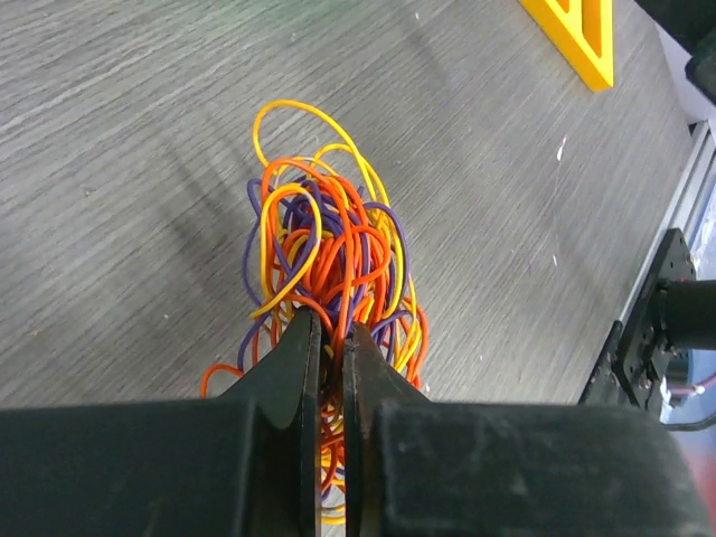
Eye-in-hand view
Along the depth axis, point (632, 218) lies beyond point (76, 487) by 424 mm.
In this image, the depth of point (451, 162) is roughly 291 mm.
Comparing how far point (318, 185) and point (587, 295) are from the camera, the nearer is point (318, 185).
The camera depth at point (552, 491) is 31 mm.
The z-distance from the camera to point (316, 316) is 136 mm.
